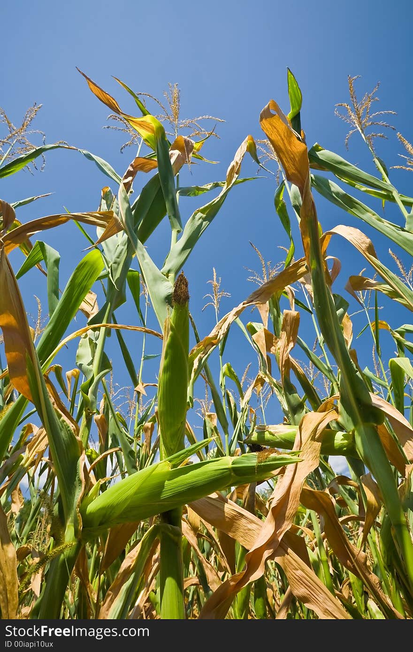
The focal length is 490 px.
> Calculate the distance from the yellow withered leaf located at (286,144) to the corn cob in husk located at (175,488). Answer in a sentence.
The 3D distance between the yellow withered leaf located at (286,144) and the corn cob in husk located at (175,488) comes to 53.5 centimetres.
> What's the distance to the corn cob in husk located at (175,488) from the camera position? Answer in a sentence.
The corn cob in husk located at (175,488) appears at a camera distance of 56.8 centimetres.
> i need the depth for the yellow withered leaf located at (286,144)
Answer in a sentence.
The image puts the yellow withered leaf located at (286,144) at a depth of 76.2 centimetres.
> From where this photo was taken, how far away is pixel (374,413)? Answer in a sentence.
The estimated depth of pixel (374,413) from the camera is 72.8 centimetres.
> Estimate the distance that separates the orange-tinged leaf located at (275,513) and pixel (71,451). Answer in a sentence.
Taking depth into account, the orange-tinged leaf located at (275,513) and pixel (71,451) are 28.7 centimetres apart.
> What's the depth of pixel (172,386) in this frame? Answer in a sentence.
The camera sees pixel (172,386) at a depth of 61.8 centimetres.
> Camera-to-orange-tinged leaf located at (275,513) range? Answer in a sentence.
Relative to the camera, the orange-tinged leaf located at (275,513) sits at a depth of 66.2 centimetres.
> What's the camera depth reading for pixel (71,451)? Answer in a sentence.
Judging by eye, pixel (71,451) is 64.4 centimetres from the camera.
